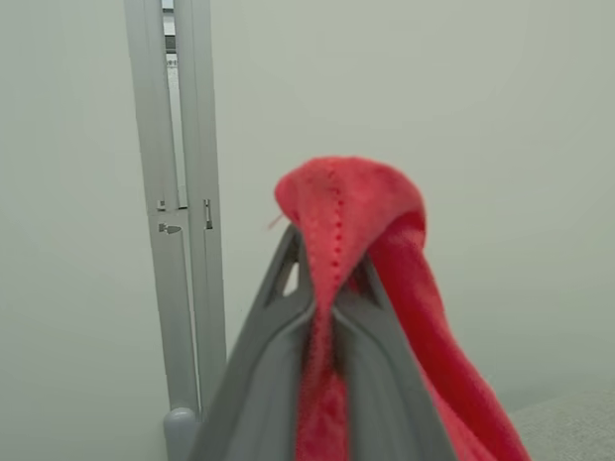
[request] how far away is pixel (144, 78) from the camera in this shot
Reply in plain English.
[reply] From the viewpoint of this photo, pixel (144, 78) is 46.9 cm away.
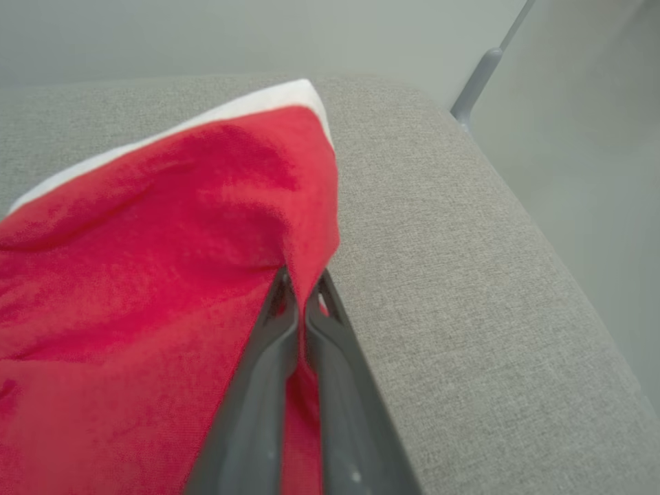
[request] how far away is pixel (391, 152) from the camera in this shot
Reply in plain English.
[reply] From the viewpoint of this photo, pixel (391, 152) is 26.5 cm away.
